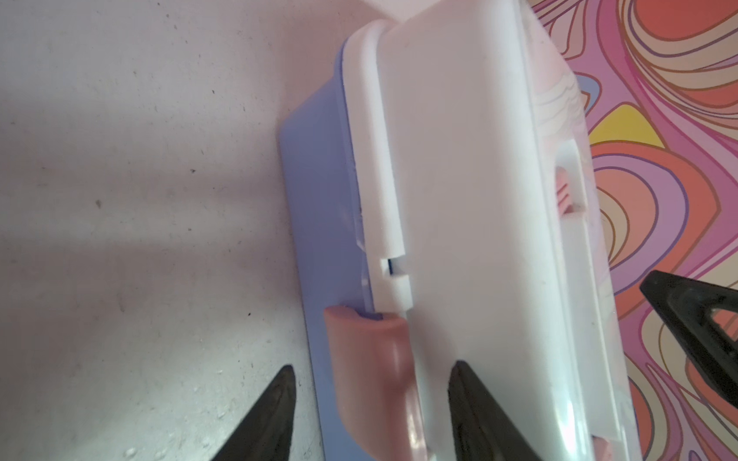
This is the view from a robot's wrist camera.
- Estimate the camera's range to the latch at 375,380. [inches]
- Looks like 4.0 inches.
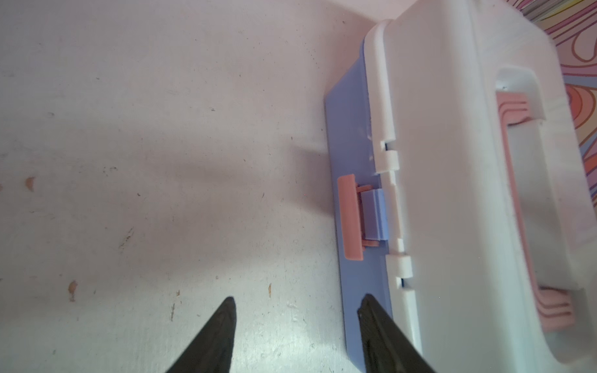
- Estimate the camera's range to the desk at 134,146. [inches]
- Looks like 6.0 inches.
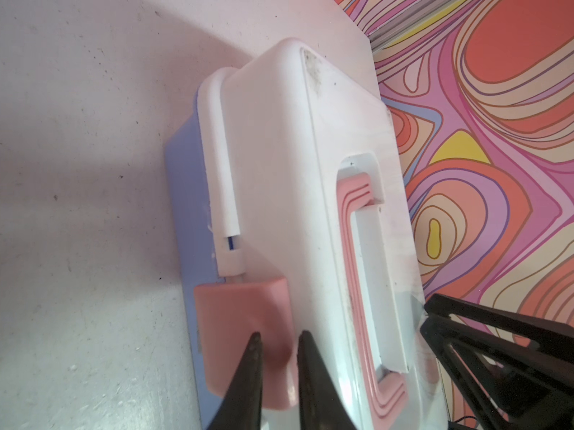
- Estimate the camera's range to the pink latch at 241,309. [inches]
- Looks like 4.1 inches.
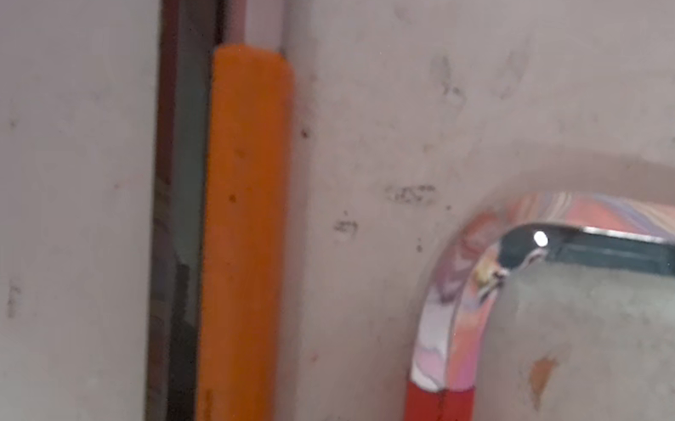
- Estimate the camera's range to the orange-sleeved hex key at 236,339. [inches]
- Looks like 3.4 inches.
